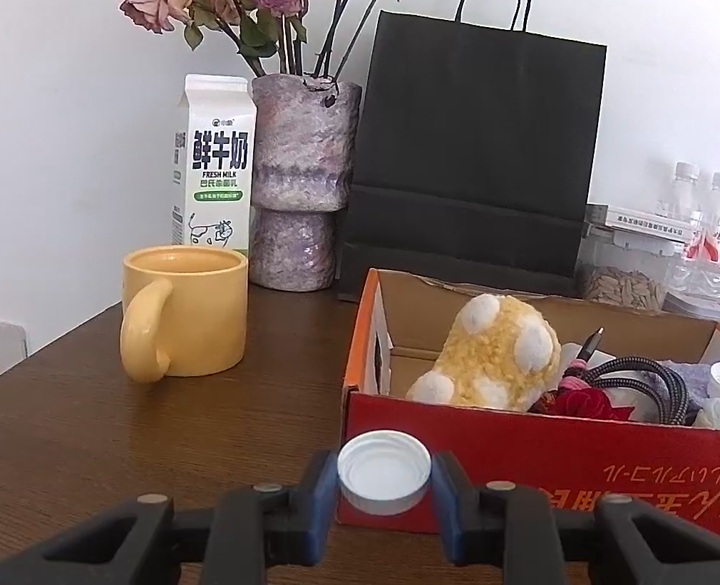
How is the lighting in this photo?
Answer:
Fairly bright and even
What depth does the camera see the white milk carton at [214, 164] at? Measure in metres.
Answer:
0.522 m.
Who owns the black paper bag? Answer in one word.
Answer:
Unknown
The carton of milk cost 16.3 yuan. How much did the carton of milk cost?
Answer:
16.3 yuan
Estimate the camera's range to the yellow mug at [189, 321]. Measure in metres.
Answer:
0.354 m.
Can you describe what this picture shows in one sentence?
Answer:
A gripper holds a white cap above a dark wooden table with a mug, a milk carton, a vase of flowers, a black paper bag and an open red box of assorted items.
